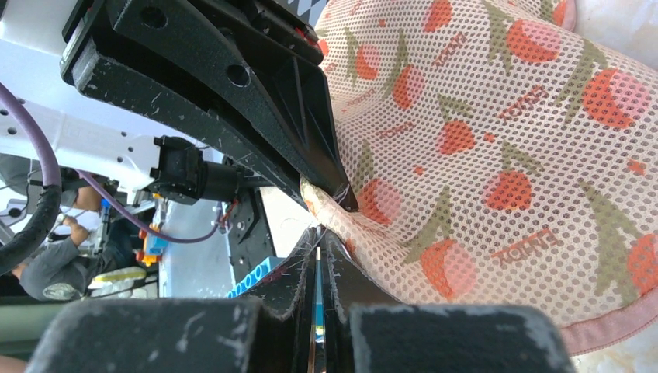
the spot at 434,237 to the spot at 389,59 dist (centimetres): 11
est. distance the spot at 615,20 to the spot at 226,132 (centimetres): 22
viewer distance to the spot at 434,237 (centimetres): 14
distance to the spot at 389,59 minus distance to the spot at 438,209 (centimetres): 5
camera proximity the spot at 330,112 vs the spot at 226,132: spot at 226,132
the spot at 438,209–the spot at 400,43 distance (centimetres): 10
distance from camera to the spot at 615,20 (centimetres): 18
